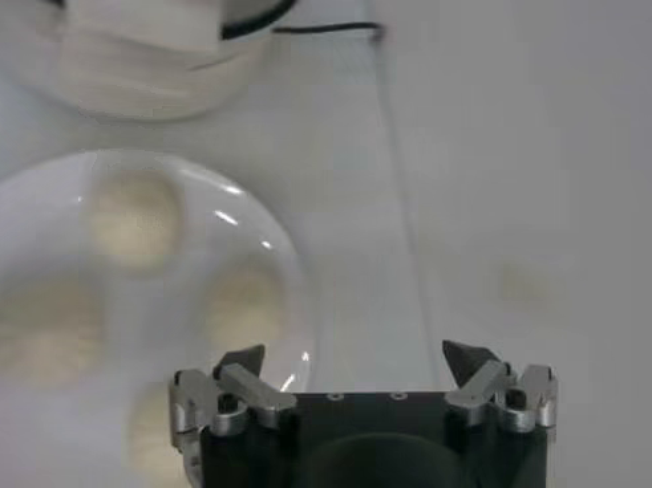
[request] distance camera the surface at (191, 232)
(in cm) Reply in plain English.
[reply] Relative to the camera, the surface at (191, 232) sits at a depth of 42.3 cm.
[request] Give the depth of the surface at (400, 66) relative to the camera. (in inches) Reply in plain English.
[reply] The surface at (400, 66) has a depth from the camera of 22.5 in.
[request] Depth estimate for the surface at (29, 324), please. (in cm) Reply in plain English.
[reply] The distance between the lens and the surface at (29, 324) is 34.7 cm.
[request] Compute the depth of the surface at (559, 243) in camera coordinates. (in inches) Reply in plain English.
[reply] The surface at (559, 243) lies at roughly 15.8 in from the camera.
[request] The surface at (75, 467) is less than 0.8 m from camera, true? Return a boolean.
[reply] true
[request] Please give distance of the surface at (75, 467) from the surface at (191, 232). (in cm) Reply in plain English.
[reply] The actual distance between the surface at (75, 467) and the surface at (191, 232) is close to 21.4 cm.
